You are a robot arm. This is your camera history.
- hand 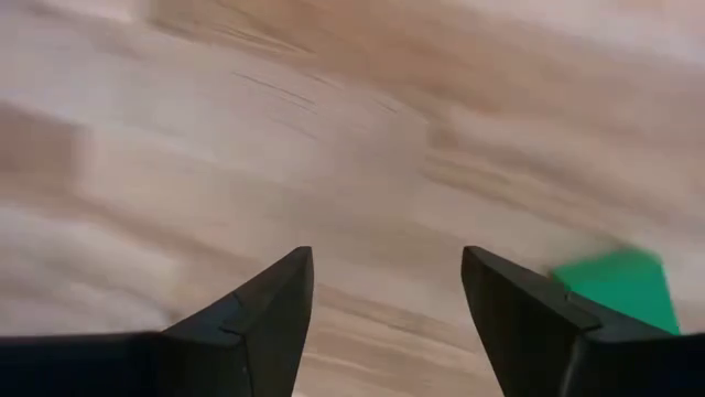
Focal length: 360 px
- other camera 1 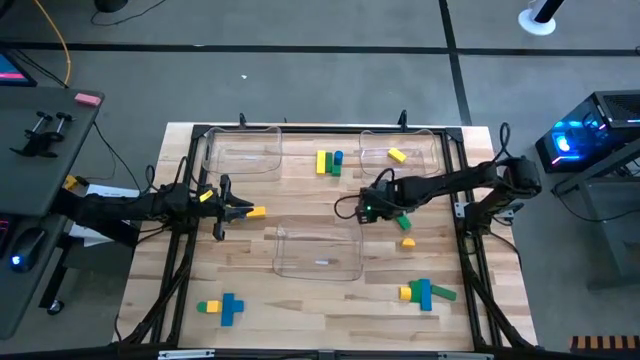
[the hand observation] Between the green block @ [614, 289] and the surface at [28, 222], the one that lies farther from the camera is the surface at [28, 222].
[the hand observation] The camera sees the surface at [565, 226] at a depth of 14 cm.
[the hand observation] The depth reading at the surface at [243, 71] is 15 cm.
